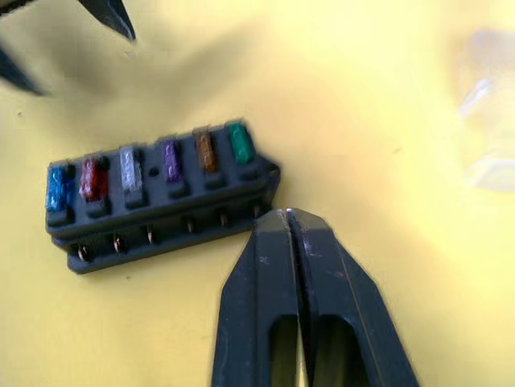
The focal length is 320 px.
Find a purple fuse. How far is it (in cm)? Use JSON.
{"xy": [172, 169], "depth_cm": 12.6}
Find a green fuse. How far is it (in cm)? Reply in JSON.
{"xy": [242, 149], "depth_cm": 12.8}
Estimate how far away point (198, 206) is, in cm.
12.9
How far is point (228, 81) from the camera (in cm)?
18.4
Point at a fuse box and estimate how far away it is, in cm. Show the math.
Position in the image: (134, 201)
Endpoints: (46, 223), (279, 168)
Span in pixels = √((279 − 46)² + (223 − 168)²) = 239 px
True span ≈ 9.7 cm
Distance from the camera = focal length × true span ÷ span in pixels = 320 × 9.7 ÷ 239 = 13.0 cm
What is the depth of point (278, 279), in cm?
6.2
